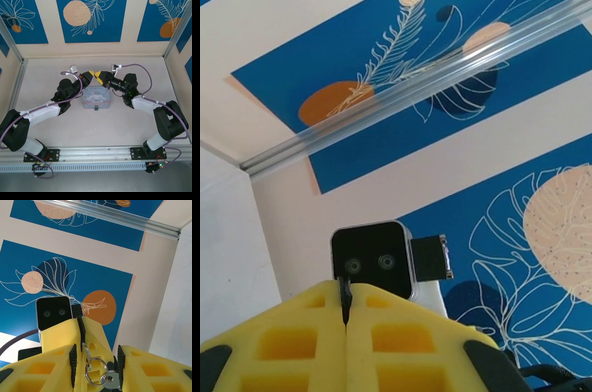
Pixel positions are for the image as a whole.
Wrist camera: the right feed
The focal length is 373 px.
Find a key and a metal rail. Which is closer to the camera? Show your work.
Key: at (345, 305), depth ≈ 7.8 cm
Metal rail: at (436, 79), depth ≈ 78.8 cm
Compare the depths: 7.8 < 78.8
Answer: key
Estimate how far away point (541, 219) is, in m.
0.651
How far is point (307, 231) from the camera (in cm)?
77.4
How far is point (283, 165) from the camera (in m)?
0.841
